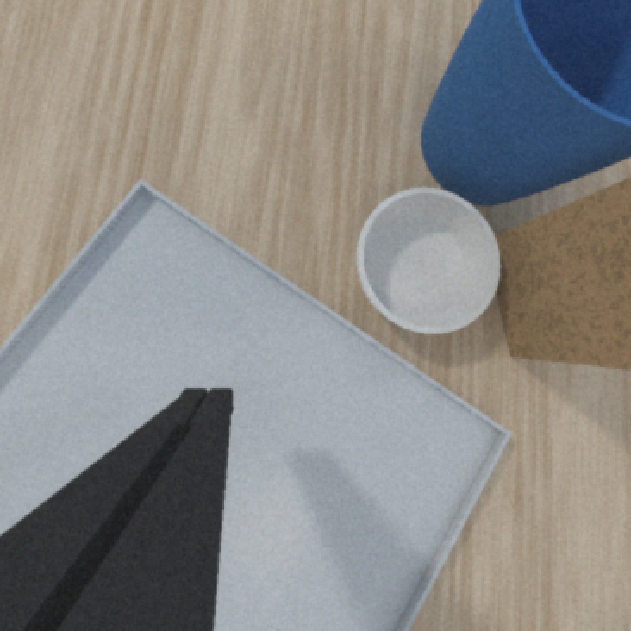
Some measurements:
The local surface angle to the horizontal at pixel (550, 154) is 87 degrees.
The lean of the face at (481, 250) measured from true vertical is 12 degrees.
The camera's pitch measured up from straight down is 7 degrees.
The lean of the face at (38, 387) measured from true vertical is 90 degrees.
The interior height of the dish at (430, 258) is 2.1 centimetres.
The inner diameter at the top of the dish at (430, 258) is 7.0 centimetres.
